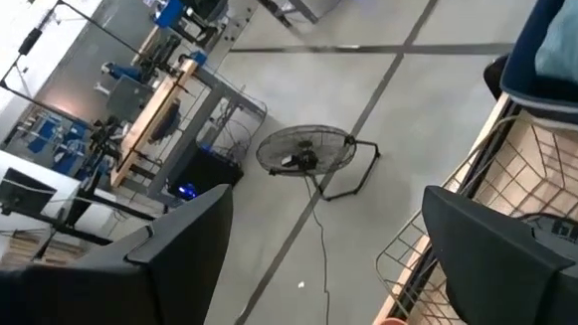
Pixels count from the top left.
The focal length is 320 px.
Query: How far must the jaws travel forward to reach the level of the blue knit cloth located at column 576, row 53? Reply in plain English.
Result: 0.280 meters along the approach axis.
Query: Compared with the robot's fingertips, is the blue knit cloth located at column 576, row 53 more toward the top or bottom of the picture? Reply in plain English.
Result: The blue knit cloth located at column 576, row 53 is closer to the top edge than the robot's fingertips.
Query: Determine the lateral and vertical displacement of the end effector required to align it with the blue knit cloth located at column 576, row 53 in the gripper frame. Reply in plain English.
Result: 0.302 meters to the right and 0.035 meters up.
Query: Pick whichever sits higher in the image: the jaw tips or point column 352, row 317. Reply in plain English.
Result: In the image, the jaw tips appear higher than point column 352, row 317.
